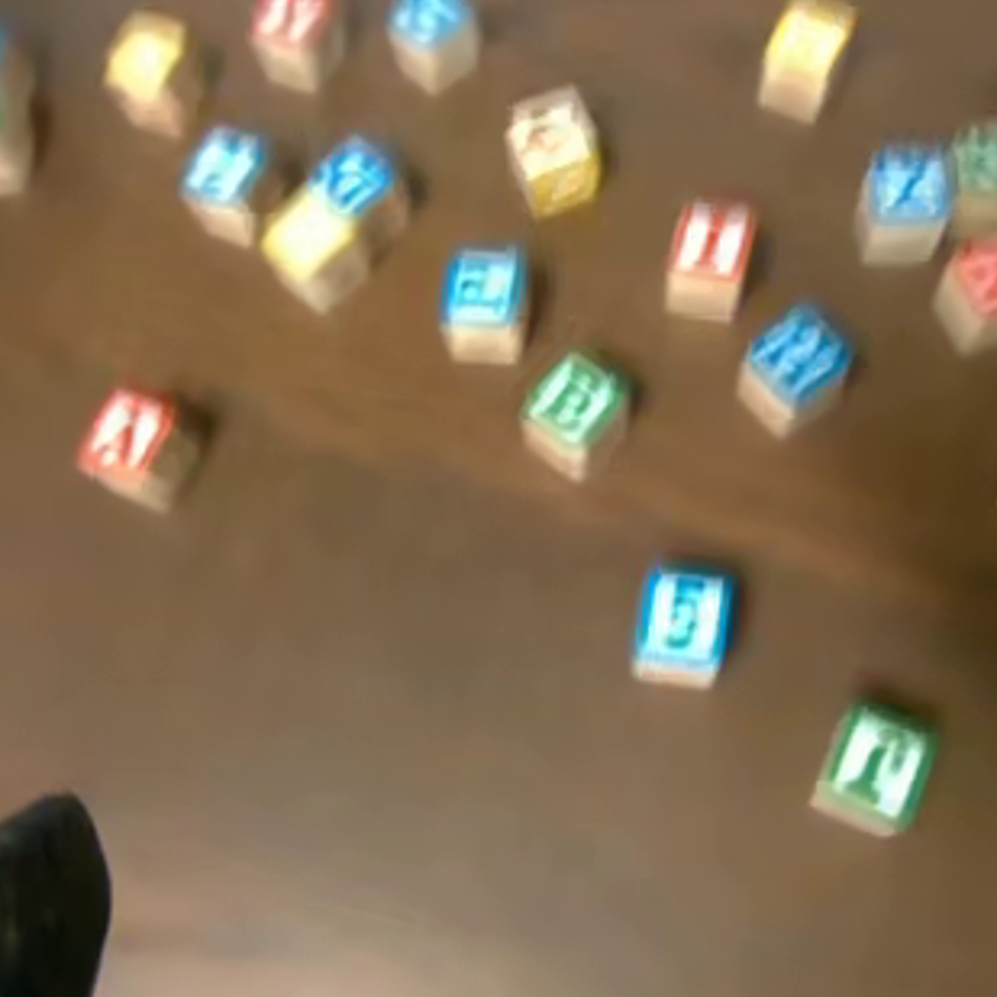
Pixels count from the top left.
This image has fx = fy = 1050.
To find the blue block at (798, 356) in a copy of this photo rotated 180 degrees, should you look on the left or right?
left
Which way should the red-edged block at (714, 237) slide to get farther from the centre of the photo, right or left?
right
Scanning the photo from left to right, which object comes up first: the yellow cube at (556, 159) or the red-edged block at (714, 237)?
the yellow cube
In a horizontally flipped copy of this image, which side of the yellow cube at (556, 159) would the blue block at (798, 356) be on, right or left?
left
